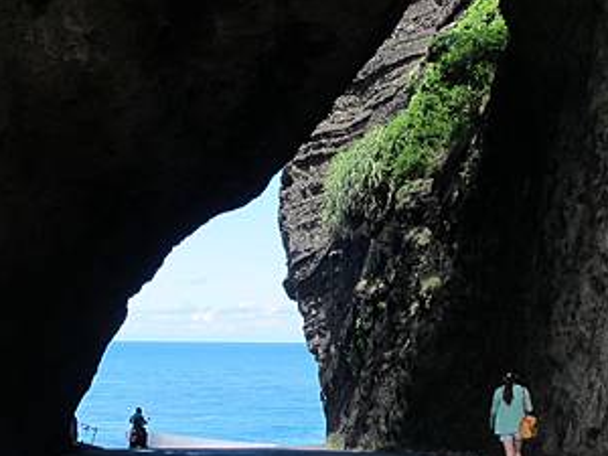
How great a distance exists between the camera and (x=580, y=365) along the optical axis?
13.0 m

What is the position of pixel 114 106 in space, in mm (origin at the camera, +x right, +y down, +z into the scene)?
(-2322, -1488, 13869)

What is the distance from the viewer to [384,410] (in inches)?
891

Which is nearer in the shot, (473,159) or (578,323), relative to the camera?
(578,323)

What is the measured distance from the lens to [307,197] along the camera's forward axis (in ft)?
117

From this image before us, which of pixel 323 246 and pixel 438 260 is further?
pixel 323 246

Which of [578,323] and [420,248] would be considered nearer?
[578,323]

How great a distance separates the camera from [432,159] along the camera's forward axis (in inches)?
853

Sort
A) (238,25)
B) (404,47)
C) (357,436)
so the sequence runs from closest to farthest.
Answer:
(238,25)
(357,436)
(404,47)

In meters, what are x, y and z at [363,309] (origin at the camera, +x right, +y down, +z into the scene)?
(1.30, 1.76, 24.38)

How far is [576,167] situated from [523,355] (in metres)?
2.97

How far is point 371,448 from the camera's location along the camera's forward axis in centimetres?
2377

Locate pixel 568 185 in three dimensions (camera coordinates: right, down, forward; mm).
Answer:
(3323, -533, 14126)

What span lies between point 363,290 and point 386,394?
2686mm

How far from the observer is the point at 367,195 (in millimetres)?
25180

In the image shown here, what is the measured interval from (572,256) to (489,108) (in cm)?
539

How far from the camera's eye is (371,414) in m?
23.8

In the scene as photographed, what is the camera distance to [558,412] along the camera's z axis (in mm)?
13525

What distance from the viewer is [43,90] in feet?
41.8

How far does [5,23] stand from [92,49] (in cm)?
108

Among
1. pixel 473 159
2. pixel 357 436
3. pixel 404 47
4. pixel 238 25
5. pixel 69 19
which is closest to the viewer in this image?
pixel 69 19

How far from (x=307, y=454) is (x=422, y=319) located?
124 inches

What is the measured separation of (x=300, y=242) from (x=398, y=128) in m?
13.0
